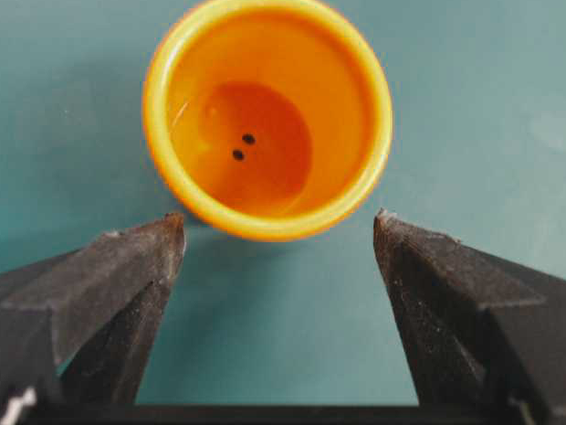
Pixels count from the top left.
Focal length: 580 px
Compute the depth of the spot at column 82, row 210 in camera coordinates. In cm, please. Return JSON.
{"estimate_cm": 18.6}

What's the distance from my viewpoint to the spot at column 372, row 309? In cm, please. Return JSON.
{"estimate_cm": 20.3}

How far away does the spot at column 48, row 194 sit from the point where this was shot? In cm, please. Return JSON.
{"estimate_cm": 18.4}

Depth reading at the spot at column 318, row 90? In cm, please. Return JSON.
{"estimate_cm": 15.8}

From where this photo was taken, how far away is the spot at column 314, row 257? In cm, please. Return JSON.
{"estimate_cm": 19.9}

